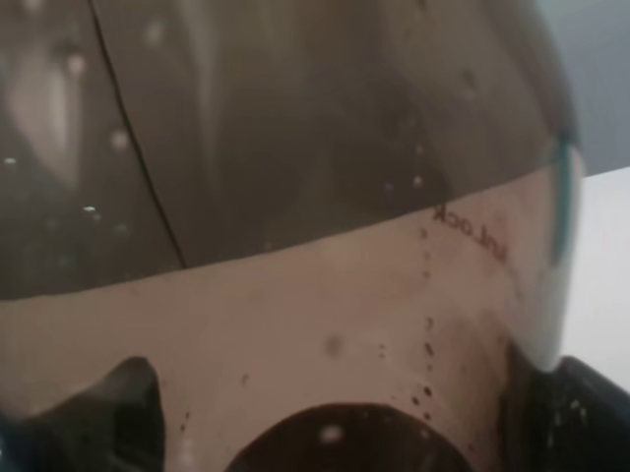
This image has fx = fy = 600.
Question: how far away is the point at (x=609, y=199) from the camera in this shot
Answer: 0.310 meters.

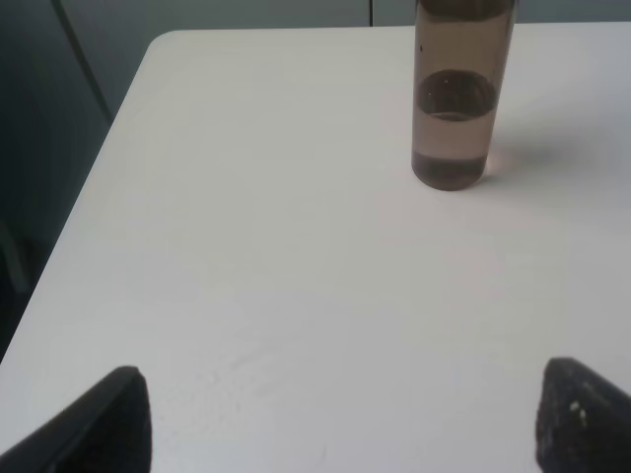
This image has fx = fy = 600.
Question: how far away is the point at (x=358, y=299) from the camera in this shot
Answer: 0.422 meters.

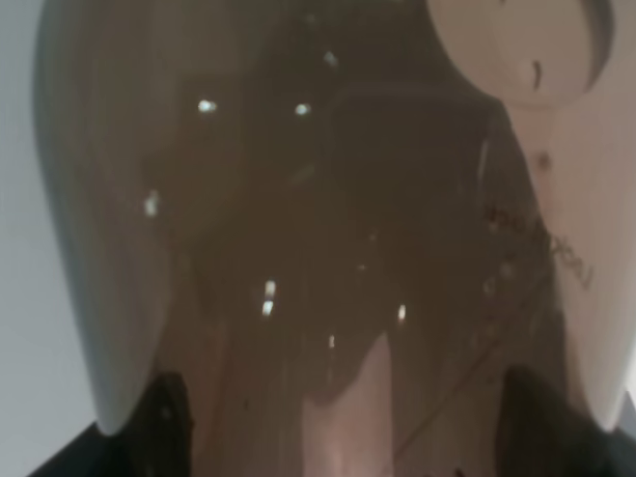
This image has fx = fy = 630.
Question: how far away is the point at (x=29, y=405) from the camera in this shot
Answer: 0.256 meters.

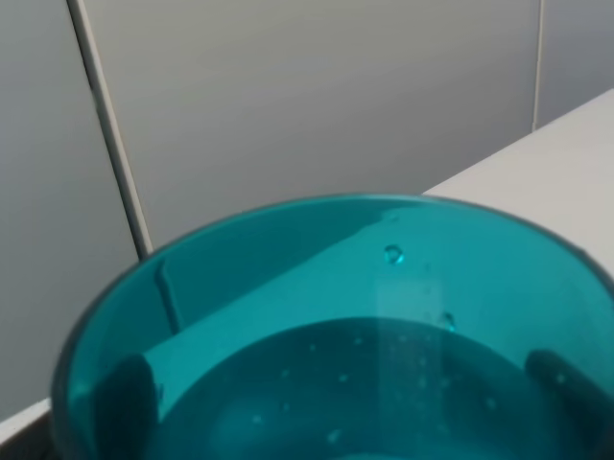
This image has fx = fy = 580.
Question: how far away is the point at (x=360, y=57) from the camera in this shot
Answer: 0.401 meters.

